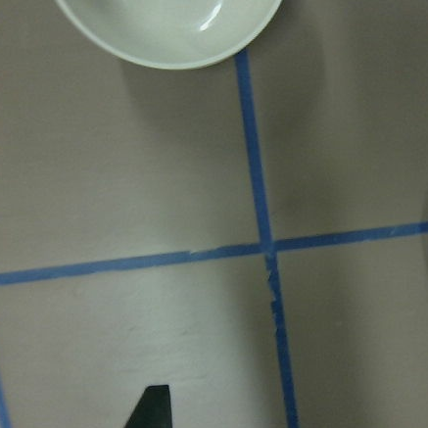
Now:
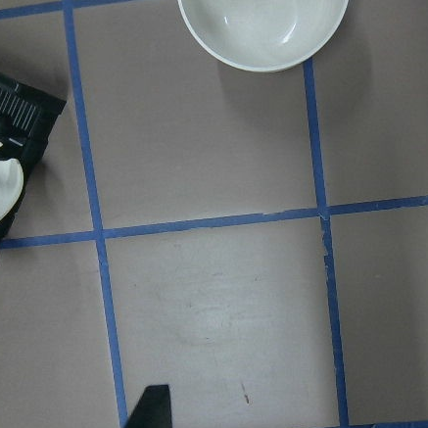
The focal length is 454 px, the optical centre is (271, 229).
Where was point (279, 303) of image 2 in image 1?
[215, 361]
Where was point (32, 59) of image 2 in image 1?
out of view
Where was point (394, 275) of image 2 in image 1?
[356, 323]
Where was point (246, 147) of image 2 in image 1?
[164, 166]
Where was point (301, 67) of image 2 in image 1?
[232, 61]
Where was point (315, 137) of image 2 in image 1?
[255, 153]
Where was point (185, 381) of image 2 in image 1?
out of view
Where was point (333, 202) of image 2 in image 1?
[280, 235]
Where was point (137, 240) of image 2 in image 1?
[24, 289]
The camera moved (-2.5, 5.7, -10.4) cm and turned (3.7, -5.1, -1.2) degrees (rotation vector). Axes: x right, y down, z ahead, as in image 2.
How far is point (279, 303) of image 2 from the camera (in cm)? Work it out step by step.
Same point in image 1: (215, 361)
Lens distortion: small
With the camera's turn undone = (215, 361) rotated by (-3.7, 5.1, 1.2) degrees = (252, 392)
Shift in y = 392 − 303 = 89 px
Pixels from centre = 392 − 229 = 163 px
Depth = (focal length × move down − pixels from centre × move ahead) / shift = (454 × 5.7 − 163 × (-10.4)) / 89 = (2587.8 − (-1695.2)) / 89 = 4283 / 89 = 48.1 cm
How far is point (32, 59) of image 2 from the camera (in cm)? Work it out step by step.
Same point in image 1: out of view, so can't triangulate
Estimated depth ≈ 47.1 cm
